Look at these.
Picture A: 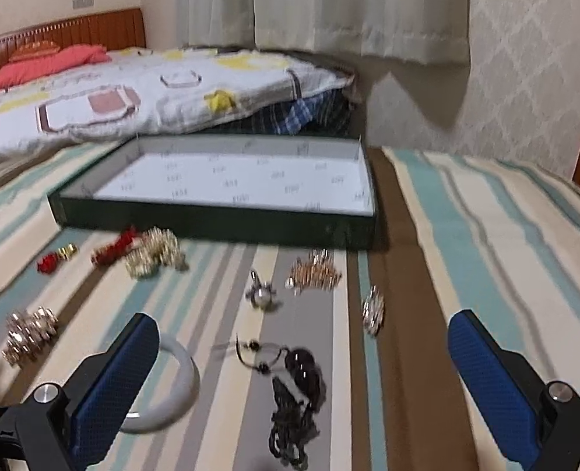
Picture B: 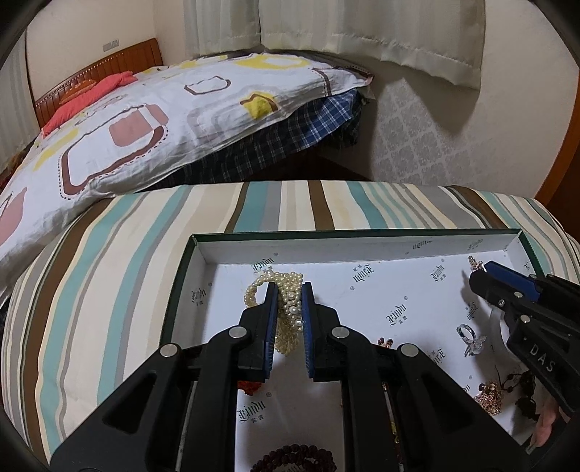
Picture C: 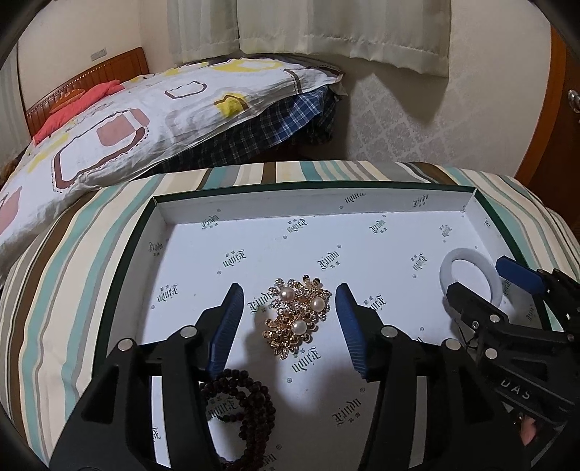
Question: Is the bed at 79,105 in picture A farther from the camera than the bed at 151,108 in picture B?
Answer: Yes

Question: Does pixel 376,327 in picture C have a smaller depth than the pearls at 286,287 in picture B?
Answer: Yes

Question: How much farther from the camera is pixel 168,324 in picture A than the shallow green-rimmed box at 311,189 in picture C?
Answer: 4.9 cm

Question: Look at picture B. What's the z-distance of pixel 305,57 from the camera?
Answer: Roughly 64.9 cm

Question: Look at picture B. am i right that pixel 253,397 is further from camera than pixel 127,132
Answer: No

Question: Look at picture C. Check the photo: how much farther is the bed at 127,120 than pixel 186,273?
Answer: Roughly 21.7 cm

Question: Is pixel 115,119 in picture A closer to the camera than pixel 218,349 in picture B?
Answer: No

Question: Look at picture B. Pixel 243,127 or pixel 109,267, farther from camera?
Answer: Pixel 243,127

